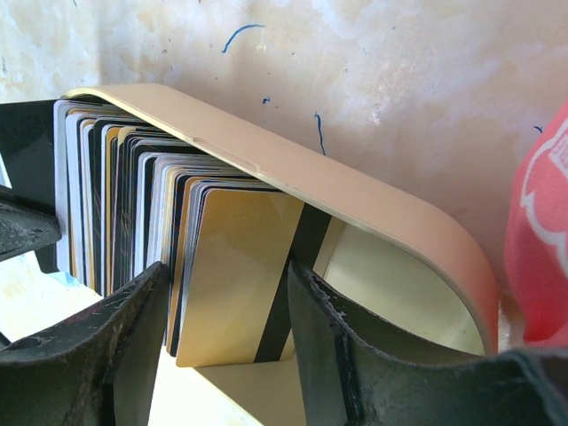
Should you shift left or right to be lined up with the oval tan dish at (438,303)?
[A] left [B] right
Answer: [B]
